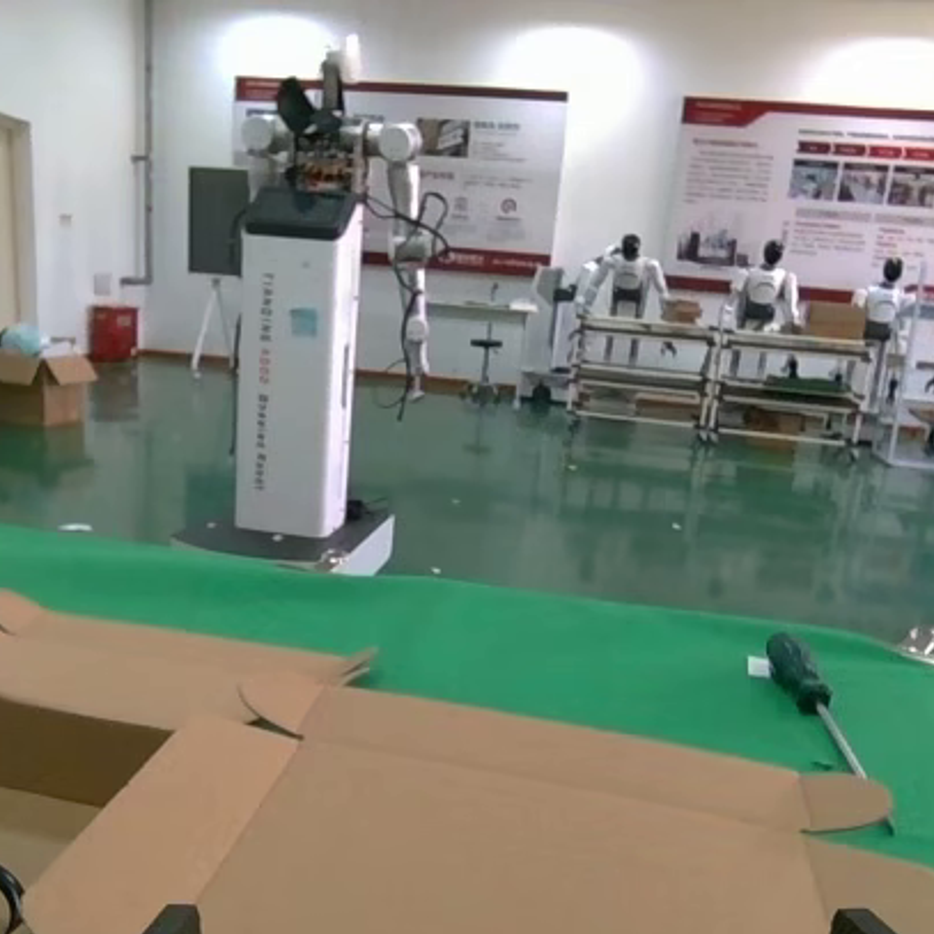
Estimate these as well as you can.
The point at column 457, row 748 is 2.3 inches above the table.
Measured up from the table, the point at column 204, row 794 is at 2.6 inches.
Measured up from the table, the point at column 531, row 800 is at 2.2 inches.
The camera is 11.1 inches above the table.
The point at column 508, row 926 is 2.1 inches above the table.
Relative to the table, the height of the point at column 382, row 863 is 2.2 inches.
